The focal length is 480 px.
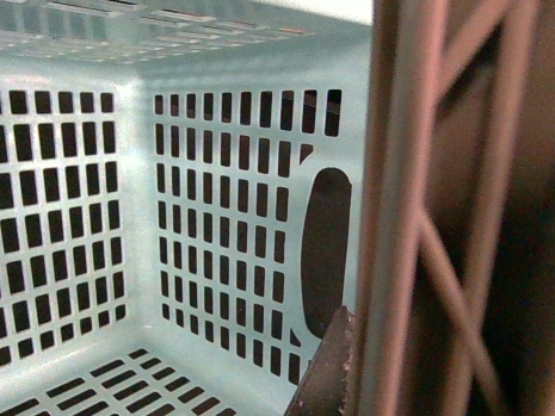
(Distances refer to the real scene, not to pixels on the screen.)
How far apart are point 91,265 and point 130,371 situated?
0.263 ft

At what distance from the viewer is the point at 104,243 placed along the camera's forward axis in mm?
344

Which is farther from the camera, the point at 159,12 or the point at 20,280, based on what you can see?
the point at 20,280

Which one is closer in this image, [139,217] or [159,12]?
[159,12]

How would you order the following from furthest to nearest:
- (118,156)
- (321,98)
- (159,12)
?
(118,156) > (321,98) > (159,12)

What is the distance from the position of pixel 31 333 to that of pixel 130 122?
15.3cm

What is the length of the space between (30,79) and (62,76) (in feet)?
0.061

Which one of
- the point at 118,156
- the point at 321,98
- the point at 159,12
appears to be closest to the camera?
the point at 159,12

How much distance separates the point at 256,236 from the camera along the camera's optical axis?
297 millimetres

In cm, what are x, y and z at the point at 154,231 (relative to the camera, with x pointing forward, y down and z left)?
(35.7, 1.8, 9.0)

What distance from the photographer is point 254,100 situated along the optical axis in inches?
10.61

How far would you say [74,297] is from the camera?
33.5 centimetres

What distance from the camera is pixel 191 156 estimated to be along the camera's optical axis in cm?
32.0

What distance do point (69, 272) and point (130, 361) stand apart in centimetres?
7.9

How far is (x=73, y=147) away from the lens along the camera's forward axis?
12.37 inches

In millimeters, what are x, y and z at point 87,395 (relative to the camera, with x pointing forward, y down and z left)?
(315, 123, 124)

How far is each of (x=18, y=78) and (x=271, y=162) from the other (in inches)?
5.85

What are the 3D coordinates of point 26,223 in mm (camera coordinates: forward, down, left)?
(300, 10, 152)

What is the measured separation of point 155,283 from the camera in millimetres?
369

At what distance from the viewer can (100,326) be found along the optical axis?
1.158ft

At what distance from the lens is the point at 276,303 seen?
0.973ft

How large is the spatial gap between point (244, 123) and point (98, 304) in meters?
0.174

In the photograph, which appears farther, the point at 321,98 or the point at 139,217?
the point at 139,217
